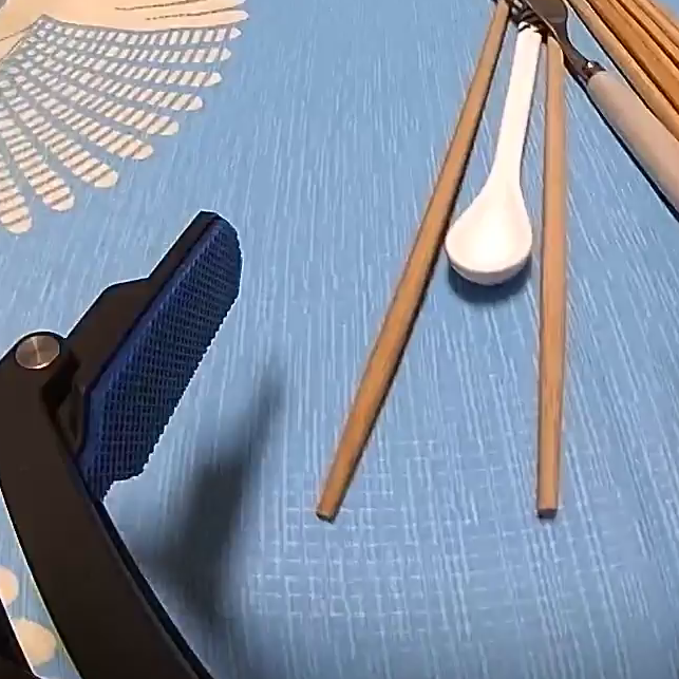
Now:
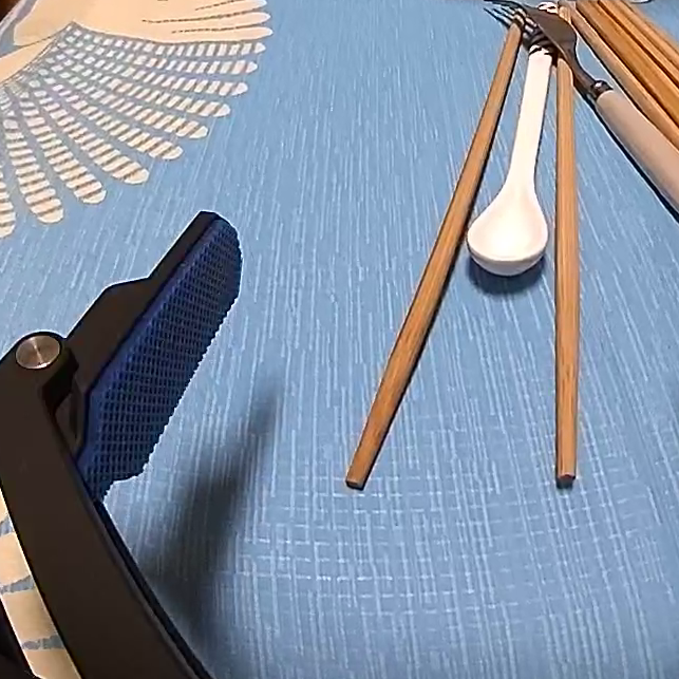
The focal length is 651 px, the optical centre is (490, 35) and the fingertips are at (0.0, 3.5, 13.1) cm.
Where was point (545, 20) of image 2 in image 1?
out of view
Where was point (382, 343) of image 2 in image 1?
[357, 359]
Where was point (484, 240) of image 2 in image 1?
[463, 246]
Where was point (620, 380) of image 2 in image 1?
[608, 400]
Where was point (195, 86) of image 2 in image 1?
[168, 77]
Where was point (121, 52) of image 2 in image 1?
[93, 44]
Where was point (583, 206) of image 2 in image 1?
[572, 203]
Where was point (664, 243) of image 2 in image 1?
[659, 243]
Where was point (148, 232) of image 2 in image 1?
[117, 240]
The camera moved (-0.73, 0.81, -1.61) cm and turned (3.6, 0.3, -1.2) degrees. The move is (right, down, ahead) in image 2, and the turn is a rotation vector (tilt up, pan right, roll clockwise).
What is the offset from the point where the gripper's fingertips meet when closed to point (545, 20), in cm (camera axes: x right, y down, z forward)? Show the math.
In image 1: out of view, so can't triangulate
Depth ≈ 30.1 cm
Right of the camera = (x - centre x) × depth / focal length = (545 - 490) × 30.1 / 651 = 2.5 cm
Down from the camera = (y - centre y) × depth / focal length = (20 - 35) × 30.1 / 651 = -0.7 cm
Offset = (right, down, depth) - fingertips = (2.5, -0.7, 30.1) - (0.0, 3.5, 13.1) = (2.5, -4.2, 17.0) cm
Would closing now pinch that exact spot? no
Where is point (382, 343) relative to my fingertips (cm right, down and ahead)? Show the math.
In image 1: (357, 359)
Lens distortion: too large to triangulate
Depth ≈ 15.2 cm
Right of the camera ≈ -2.8 cm
Down from the camera ≈ 7.9 cm
Offset = (right, down, depth) - fingertips = (-2.8, 7.9, 15.2) - (0.0, 3.5, 13.1) = (-2.8, 4.4, 2.1) cm
Would closing now pinch that exact spot? no
